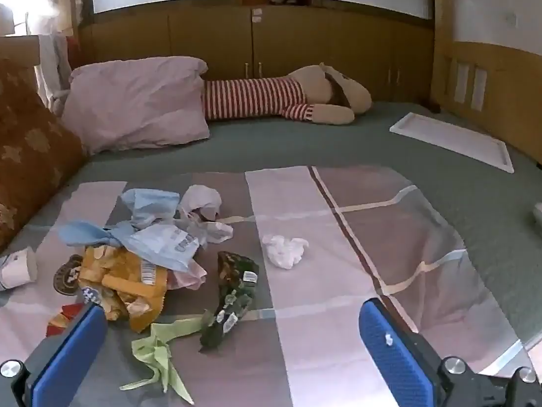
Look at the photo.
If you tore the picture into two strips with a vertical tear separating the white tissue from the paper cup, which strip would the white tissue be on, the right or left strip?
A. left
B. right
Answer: B
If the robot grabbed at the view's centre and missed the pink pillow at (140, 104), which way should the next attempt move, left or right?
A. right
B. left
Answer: B
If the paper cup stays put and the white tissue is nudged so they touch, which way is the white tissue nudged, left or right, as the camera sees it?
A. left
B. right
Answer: A
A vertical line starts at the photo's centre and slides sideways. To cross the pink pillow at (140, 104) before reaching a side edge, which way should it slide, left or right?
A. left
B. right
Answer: A
